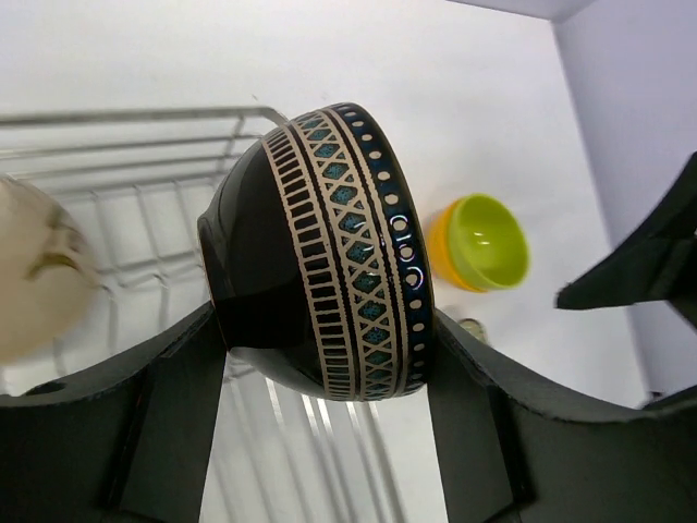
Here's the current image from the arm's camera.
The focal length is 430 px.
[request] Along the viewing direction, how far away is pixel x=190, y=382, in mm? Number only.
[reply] 104
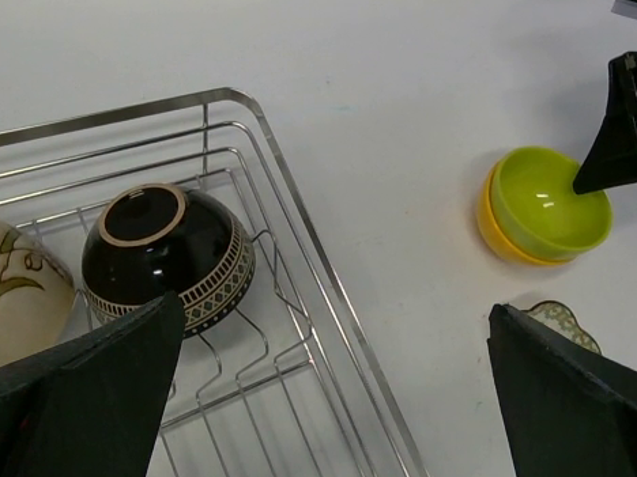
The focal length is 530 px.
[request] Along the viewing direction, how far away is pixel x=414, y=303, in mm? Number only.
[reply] 469
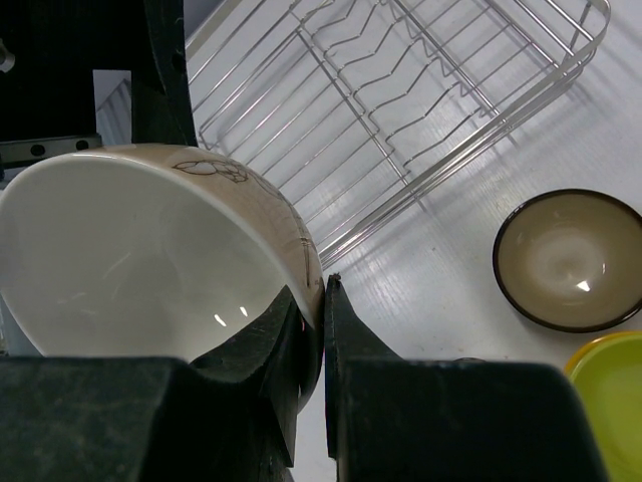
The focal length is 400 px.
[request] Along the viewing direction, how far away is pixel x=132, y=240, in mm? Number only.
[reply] 155
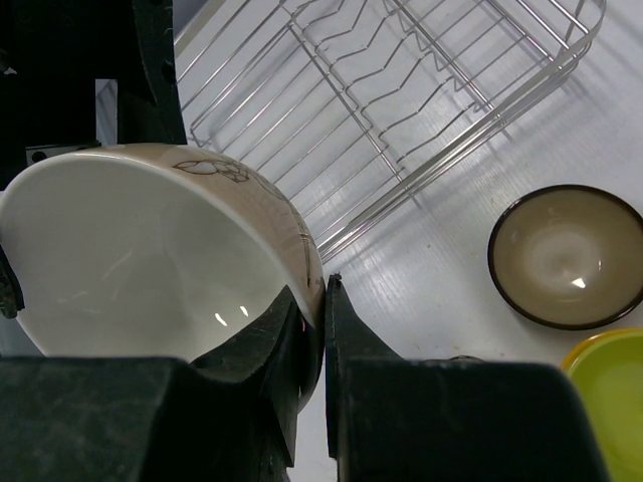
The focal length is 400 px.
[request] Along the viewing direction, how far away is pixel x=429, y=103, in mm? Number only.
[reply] 425
